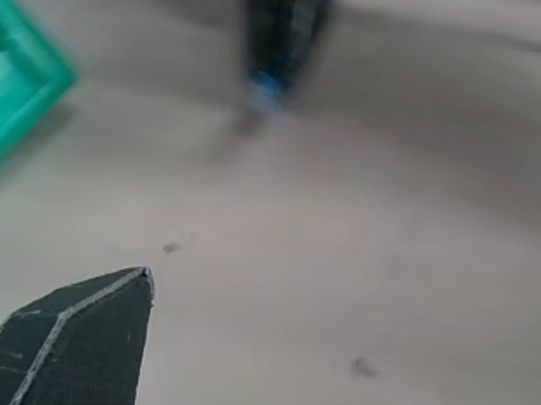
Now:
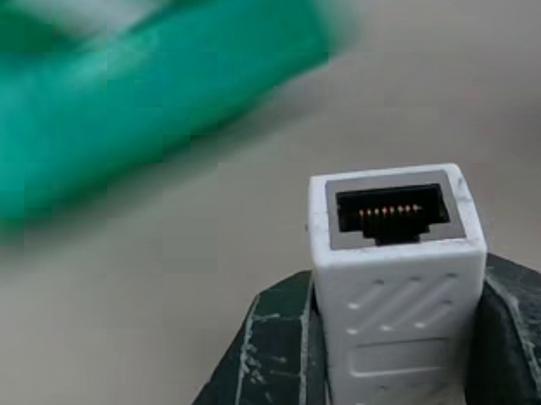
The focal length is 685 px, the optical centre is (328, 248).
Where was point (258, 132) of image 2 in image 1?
[28, 149]
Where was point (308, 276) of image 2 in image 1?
on the gripper
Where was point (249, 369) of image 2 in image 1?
on the gripper
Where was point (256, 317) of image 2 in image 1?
on the gripper
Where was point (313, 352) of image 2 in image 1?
on the gripper
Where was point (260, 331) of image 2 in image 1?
on the gripper
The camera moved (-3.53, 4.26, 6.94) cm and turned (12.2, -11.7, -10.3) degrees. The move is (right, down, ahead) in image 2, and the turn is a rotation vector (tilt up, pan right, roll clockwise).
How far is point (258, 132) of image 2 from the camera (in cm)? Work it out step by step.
Match in image 1: (28, 149)
Lens distortion: small
With the camera's turn undone = (28, 149) rotated by (-12.2, 11.7, 10.3) degrees = (194, 261)
Disparity in y = 261 − 132 = 129 px
Pixels from centre = 261 − 248 = 13 px
Depth = (focal length × move down − pixels from centre × move ahead) / disparity = (685 × 4.26 − 13 × 6.94) / 129 = (2918.1 − 90.22) / 129 = 2827.88 / 129 = 21.9 cm
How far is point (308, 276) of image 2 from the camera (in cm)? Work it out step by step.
Match in image 1: it moves with the camera, so can't triangulate
Depth by eye ≈ 8.7 cm
